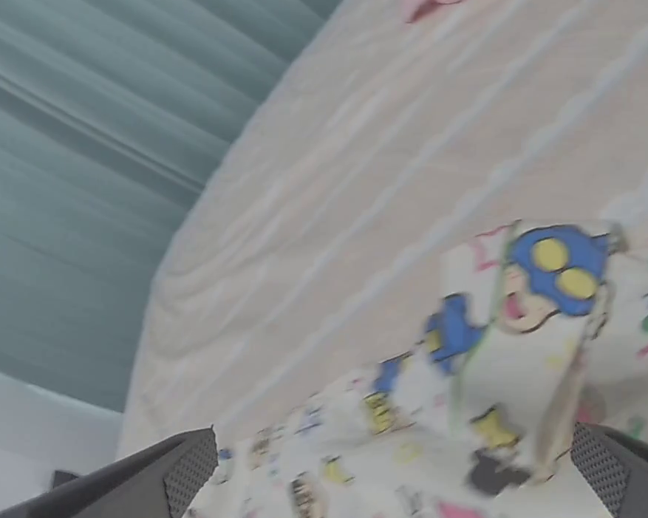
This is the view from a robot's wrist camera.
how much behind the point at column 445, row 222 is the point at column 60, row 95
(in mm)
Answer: About 916mm.
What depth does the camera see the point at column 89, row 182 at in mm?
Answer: About 1356mm.
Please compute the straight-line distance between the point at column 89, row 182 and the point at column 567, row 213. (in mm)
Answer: About 1592mm.
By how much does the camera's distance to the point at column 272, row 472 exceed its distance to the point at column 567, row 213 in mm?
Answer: About 112mm.
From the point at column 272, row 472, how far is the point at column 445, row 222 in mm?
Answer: About 226mm.
